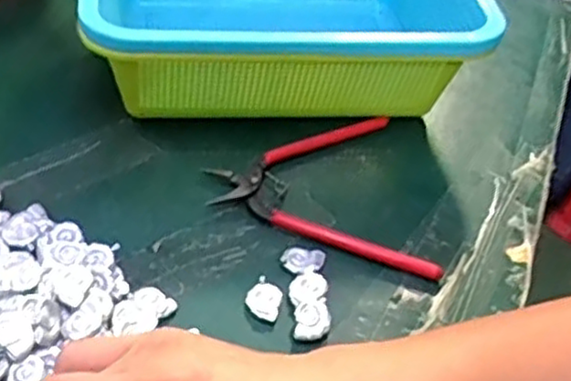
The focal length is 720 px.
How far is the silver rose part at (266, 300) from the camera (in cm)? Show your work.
Edge pixels: (247, 292), (278, 316)
Actual size across the line of sight ≈ 2.1 cm
Size in pixels = √((278 - 247)² + (316 - 292)²) = 39 px
Depth = focal length · actual size / size in pixels = 720 · 2.1 / 39 = 38.8 cm
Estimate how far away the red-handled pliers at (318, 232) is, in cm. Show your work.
Edge pixels: (203, 171), (443, 275)
Actual size across the line of sight ≈ 16.3 cm
Size in pixels = √((443 - 203)² + (275 - 171)²) = 262 px
Depth = focal length · actual size / size in pixels = 720 · 16.3 / 262 = 44.8 cm
